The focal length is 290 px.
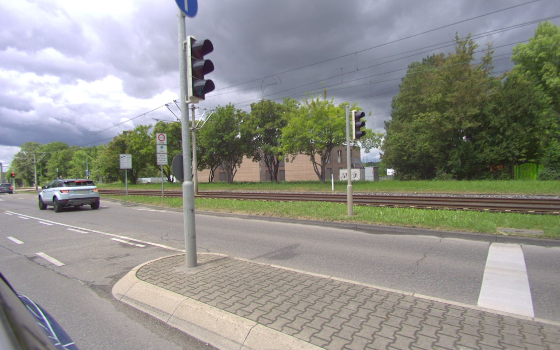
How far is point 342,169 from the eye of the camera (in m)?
41.2

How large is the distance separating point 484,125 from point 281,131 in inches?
679

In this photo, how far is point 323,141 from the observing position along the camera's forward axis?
873 inches

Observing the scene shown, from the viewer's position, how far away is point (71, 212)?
14.6 m

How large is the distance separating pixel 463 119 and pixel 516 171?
594 centimetres

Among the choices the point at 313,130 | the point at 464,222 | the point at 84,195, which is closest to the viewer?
the point at 464,222

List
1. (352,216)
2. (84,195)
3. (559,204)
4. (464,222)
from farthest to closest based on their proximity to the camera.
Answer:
(84,195), (559,204), (352,216), (464,222)

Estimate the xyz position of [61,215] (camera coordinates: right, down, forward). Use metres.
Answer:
(-9.72, 1.82, 13.18)

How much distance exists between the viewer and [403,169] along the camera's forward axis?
29396 millimetres

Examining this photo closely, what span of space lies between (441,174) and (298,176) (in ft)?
73.4

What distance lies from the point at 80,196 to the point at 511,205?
18.1 meters

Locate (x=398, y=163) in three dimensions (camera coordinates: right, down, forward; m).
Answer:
(12.77, -1.09, 30.31)

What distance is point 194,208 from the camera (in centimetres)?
1276

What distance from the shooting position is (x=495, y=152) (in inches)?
931

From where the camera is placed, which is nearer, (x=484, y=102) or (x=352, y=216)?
(x=352, y=216)

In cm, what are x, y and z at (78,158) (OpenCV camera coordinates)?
(-5405, -411, 7992)

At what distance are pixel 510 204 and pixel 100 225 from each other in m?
14.7

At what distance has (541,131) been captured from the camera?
23148mm

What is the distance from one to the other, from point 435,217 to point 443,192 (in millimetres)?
10128

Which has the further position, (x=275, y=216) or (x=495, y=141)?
(x=495, y=141)

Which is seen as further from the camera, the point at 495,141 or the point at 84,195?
the point at 495,141

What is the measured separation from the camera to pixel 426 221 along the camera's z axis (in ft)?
23.7

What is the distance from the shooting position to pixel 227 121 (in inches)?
1100
